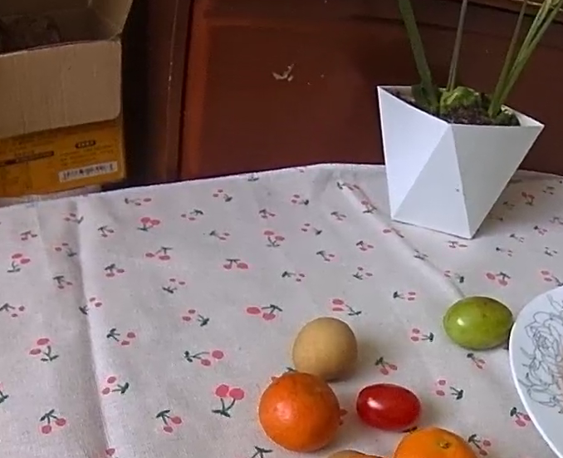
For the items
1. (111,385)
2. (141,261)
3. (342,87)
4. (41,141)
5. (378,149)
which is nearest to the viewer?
(111,385)

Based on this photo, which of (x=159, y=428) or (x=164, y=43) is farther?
(x=164, y=43)

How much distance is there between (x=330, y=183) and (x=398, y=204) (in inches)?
2.24

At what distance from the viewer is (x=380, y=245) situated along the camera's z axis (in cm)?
38.5

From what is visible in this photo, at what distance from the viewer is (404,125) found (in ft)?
1.300

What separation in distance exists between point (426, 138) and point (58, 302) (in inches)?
9.27

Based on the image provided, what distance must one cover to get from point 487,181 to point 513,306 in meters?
0.093

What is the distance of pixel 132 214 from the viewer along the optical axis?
15.11 inches

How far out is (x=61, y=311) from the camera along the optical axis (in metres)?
0.292

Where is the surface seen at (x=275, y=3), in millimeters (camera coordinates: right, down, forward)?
(-8, -146, 383)

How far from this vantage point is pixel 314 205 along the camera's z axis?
0.426 meters

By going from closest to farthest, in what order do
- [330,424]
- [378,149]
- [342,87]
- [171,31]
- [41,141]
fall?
[330,424], [171,31], [342,87], [378,149], [41,141]

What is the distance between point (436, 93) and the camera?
1.320 feet

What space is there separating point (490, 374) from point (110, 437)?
179mm

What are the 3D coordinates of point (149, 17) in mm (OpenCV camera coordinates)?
(-111, -175, 482)

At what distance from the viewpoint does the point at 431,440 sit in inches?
8.28

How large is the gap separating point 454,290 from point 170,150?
0.702 feet

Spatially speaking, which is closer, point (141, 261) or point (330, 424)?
point (330, 424)

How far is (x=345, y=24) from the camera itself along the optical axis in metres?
0.405

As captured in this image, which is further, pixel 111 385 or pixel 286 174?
pixel 286 174

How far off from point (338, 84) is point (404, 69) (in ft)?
0.169

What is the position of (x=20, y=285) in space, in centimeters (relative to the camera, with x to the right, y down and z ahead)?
(-13.7, 2.4, 30.4)

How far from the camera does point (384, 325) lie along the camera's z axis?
1.018ft
